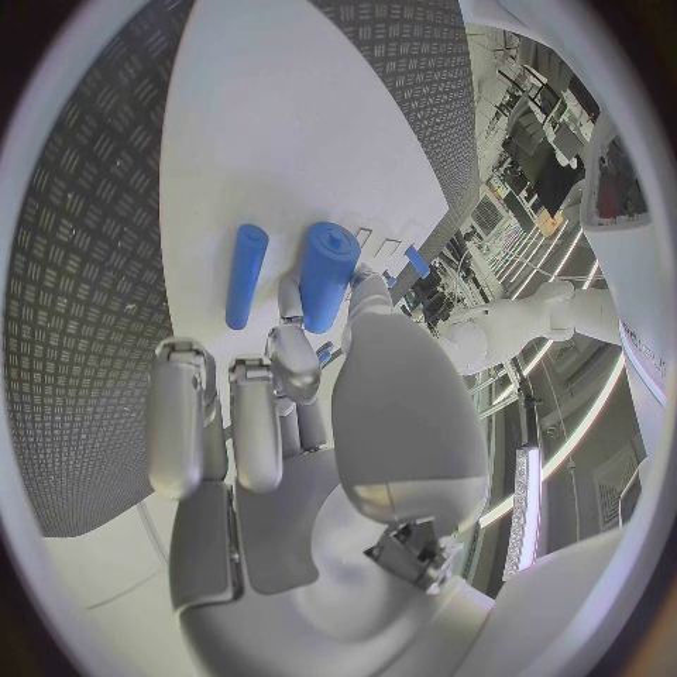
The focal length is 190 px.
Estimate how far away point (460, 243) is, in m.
0.621
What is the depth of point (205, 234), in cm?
6.6
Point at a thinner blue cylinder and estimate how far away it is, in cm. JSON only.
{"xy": [247, 275], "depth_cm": 7.8}
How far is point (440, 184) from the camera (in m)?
0.183
